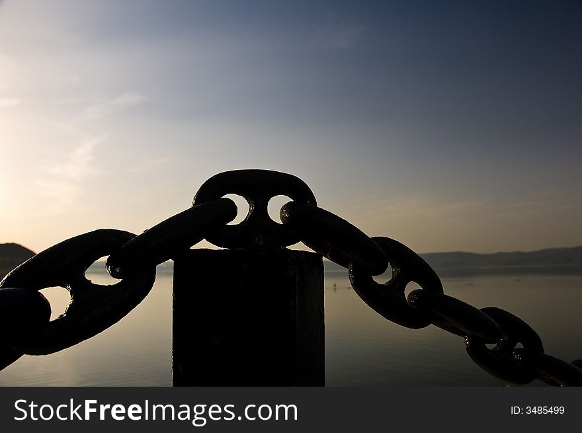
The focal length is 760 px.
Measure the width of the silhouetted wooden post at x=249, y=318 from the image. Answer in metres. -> ~0.25 m
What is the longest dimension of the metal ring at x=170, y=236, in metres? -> ~0.23 m
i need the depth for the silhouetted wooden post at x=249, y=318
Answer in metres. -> ~1.25 m
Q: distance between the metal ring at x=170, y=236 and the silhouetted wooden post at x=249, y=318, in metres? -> ~0.19 m
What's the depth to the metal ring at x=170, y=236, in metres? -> ~1.23 m
